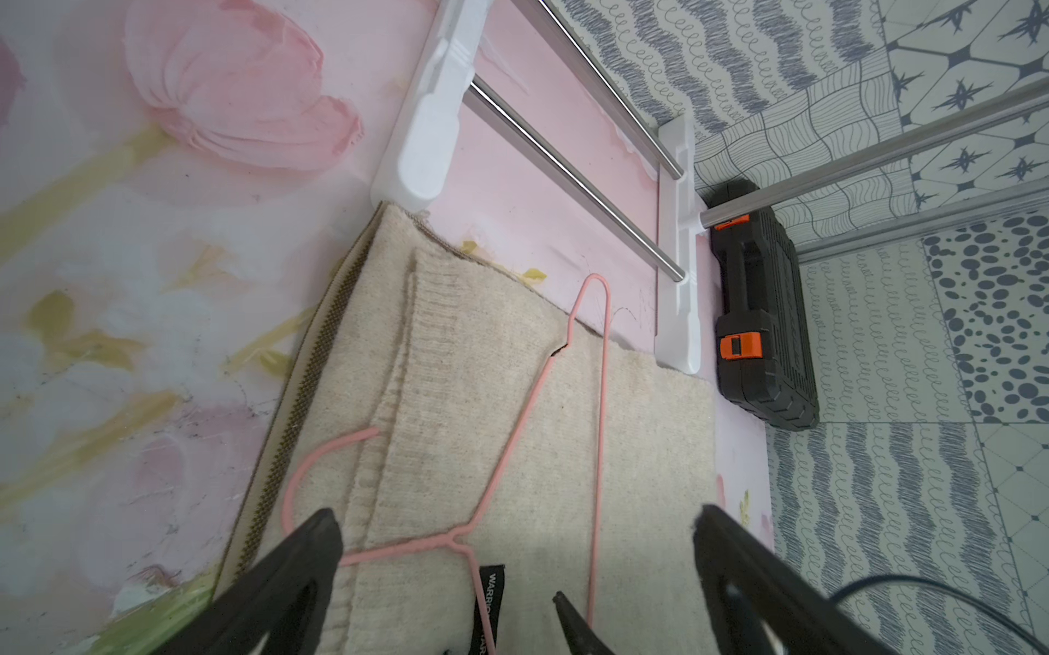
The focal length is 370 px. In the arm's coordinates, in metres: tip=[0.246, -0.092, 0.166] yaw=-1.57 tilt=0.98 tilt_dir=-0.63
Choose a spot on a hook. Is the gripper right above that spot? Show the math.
Hook: at (299, 474)
Spot straight below the gripper: (352, 478)
Error right in the picture ≈ -0.024 m
Error up in the picture ≈ 0.003 m
Picture right, in the arm's axes = (cos(yaw), sin(yaw)) = (cos(-1.57), sin(-1.57)) = (0.001, -1.000)
Picture up, in the arm's axes = (-sin(yaw), cos(yaw)) = (1.000, 0.001)
Move = error right × picture right + error up × picture up = -0.024 × (0.001, -1.000) + 0.003 × (1.000, 0.001) = (0.003, 0.024) m
Target = tip + move = (0.246, -0.092) + (0.003, 0.024) = (0.249, -0.068) m
Distance to move = √(0.003² + 0.024²) = 0.024 m
Lined up (within 0.02 m)? 0.024 ≥ 0.02, so no
